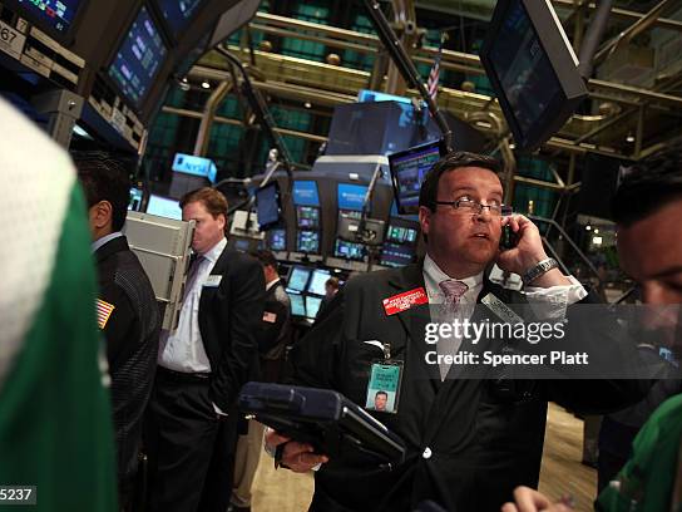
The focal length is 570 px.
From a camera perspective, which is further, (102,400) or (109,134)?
(109,134)

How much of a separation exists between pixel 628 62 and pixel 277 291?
23.4ft

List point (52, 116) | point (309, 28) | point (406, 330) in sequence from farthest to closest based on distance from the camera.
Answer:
point (309, 28)
point (52, 116)
point (406, 330)

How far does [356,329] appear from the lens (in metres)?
1.81

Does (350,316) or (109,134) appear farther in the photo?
(109,134)

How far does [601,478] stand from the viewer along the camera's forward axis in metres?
3.09

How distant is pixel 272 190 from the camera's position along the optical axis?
10813mm

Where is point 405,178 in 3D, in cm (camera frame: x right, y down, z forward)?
(80, -95, 703)

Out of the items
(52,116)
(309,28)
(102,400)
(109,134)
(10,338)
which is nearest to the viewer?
(10,338)

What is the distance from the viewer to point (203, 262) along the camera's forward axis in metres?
3.54

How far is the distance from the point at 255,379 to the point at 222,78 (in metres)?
12.7

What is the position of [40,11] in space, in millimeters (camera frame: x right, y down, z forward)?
(-1353, -1099, 2572)

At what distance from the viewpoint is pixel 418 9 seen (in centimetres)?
1819

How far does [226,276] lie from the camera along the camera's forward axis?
3432 mm

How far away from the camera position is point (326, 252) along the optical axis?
11.3 meters

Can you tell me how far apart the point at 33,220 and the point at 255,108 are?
12.4 meters

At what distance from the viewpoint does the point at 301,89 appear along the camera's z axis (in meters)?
15.0

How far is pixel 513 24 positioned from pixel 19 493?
11.2 feet

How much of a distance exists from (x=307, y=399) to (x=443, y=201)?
3.24 ft

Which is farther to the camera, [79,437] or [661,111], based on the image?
[661,111]

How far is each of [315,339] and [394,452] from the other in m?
0.56

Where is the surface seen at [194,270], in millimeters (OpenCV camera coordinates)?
(-908, 90, 3547)

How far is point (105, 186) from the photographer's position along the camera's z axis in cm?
205
